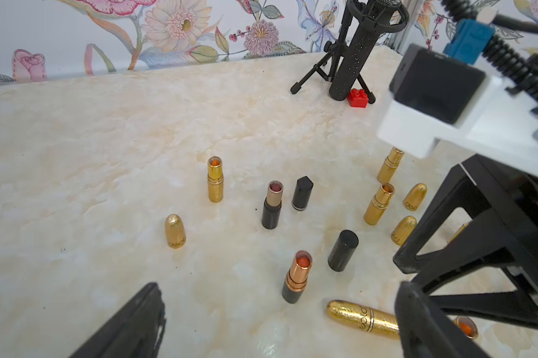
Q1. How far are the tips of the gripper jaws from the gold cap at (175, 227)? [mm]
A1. 210 millimetres.

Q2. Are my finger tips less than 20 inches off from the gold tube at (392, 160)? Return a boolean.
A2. True

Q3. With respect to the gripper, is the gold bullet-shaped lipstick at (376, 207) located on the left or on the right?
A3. Right.

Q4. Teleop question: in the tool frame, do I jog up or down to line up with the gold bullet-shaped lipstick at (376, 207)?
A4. Down.

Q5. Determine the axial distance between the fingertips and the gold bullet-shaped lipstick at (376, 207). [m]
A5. 0.199 metres.

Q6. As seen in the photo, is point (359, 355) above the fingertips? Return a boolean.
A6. False.

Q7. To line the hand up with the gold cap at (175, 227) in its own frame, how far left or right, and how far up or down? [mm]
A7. 106 millimetres to the left, 105 millimetres down.

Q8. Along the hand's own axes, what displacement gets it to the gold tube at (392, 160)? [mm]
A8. 157 millimetres to the right, 101 millimetres down, 267 millimetres forward.

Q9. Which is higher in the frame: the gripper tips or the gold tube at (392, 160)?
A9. The gold tube at (392, 160).

